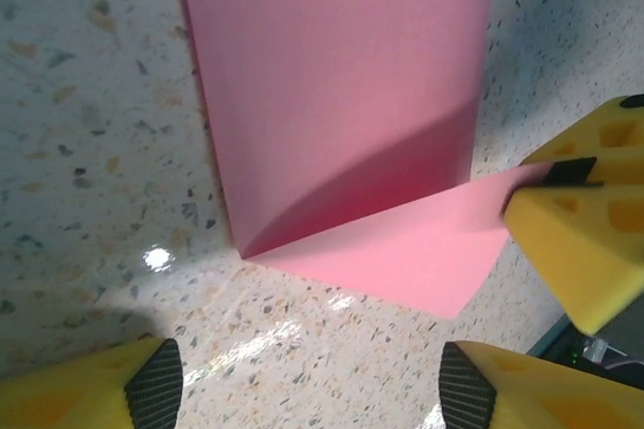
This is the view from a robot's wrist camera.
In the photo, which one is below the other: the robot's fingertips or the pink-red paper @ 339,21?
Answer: the robot's fingertips
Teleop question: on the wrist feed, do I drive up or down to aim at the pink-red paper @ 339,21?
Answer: up
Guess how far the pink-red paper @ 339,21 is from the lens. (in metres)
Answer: 0.098 m
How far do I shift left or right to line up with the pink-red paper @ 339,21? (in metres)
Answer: right: 0.006 m
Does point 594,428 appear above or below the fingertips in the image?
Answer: below
